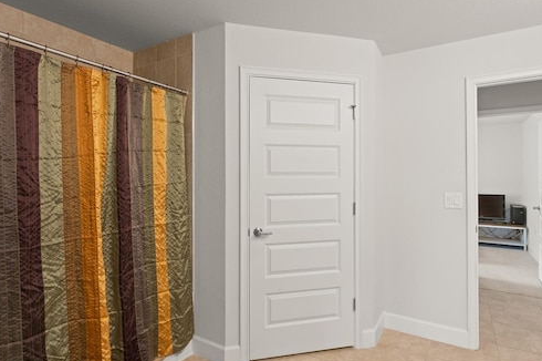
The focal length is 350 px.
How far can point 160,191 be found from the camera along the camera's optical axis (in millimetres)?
2383

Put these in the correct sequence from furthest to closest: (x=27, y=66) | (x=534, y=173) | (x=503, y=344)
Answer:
(x=534, y=173) > (x=503, y=344) > (x=27, y=66)

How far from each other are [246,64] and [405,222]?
177cm

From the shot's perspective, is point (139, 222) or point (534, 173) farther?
point (534, 173)

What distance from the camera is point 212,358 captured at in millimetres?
2498

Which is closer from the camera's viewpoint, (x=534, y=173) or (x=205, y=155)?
(x=205, y=155)

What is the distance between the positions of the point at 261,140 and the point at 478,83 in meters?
1.68

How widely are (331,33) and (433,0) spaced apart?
0.69 meters

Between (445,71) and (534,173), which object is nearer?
(445,71)

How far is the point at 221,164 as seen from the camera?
96.5 inches

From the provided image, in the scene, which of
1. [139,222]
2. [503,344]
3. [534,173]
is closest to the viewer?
[139,222]

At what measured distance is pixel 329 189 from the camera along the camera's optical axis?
2572 mm

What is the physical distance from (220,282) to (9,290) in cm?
120

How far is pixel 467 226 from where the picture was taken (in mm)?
2635

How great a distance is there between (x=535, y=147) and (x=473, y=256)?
3635 mm

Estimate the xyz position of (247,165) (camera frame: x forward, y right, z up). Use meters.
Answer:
(2.45, -0.16, 0.10)

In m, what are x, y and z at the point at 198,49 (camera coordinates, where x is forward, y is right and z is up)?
(2.56, -0.52, 0.94)

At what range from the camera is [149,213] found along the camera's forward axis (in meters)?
2.31

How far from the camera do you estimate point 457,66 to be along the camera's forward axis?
2662 millimetres

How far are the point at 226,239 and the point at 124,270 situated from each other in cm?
66

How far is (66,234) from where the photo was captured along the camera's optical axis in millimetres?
1893

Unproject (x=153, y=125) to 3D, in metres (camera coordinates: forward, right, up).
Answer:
(2.35, -0.77, 0.36)

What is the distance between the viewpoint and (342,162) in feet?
8.50
